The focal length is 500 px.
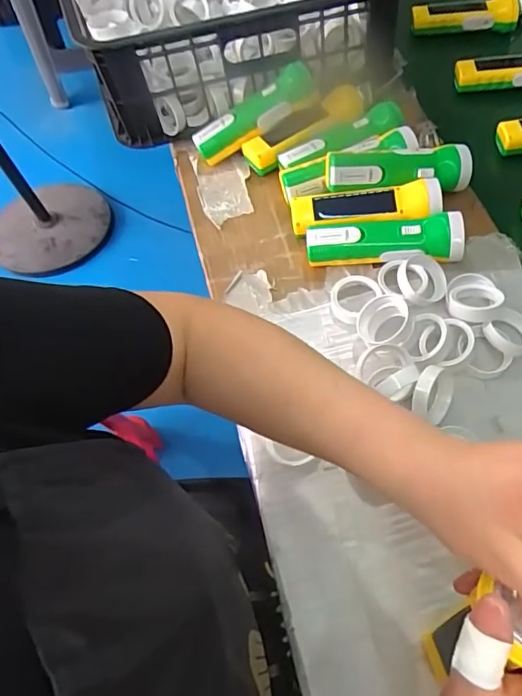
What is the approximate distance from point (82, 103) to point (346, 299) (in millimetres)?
2052

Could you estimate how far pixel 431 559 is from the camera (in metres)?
0.38

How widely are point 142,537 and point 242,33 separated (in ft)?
1.79

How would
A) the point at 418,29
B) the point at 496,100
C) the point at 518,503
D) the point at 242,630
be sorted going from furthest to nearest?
the point at 418,29
the point at 496,100
the point at 242,630
the point at 518,503

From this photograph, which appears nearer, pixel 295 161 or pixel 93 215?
pixel 295 161

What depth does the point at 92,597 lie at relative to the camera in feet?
0.75

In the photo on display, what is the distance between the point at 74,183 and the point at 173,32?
134.9 centimetres

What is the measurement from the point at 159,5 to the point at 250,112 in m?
0.23

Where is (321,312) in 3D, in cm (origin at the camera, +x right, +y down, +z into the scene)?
(7.1, -3.8, 51.9)

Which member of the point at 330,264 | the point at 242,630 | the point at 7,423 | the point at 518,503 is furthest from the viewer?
the point at 330,264

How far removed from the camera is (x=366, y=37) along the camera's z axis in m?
0.66

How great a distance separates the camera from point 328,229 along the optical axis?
20.95 inches

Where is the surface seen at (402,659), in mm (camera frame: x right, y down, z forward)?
(108, 228, 353)

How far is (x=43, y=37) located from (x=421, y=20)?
170.8 cm

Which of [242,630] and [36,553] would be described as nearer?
[36,553]

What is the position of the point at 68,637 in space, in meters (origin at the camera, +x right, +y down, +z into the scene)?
(-0.070, 0.112, 0.211)

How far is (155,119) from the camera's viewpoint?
2.139 feet

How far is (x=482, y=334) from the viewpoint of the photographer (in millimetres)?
471

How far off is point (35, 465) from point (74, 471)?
1.9cm

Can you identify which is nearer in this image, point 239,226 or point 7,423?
point 7,423

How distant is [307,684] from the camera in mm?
361

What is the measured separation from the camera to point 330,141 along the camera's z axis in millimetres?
604

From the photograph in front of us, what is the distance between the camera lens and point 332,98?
2.000 ft
